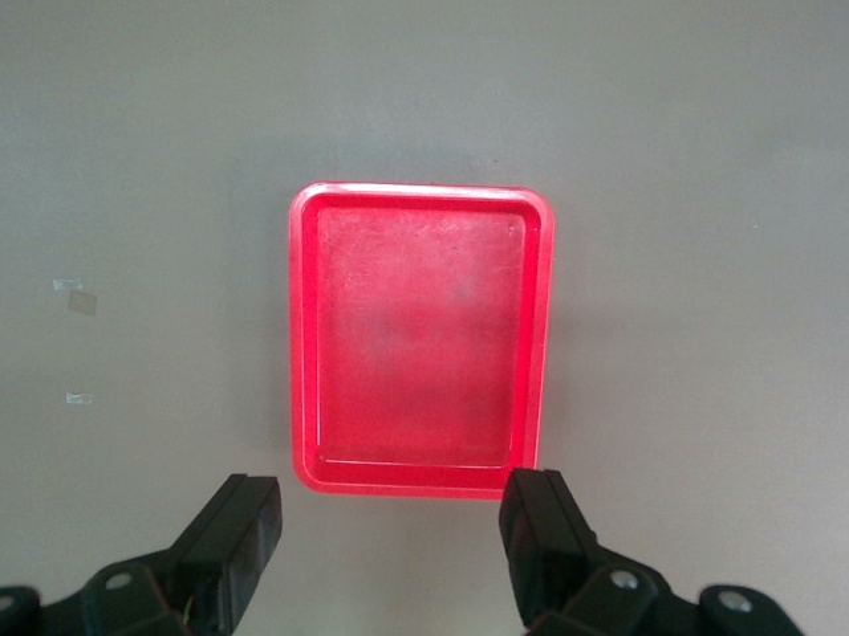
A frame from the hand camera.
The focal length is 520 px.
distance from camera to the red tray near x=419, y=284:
21.7 in
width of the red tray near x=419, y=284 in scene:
10.4 in
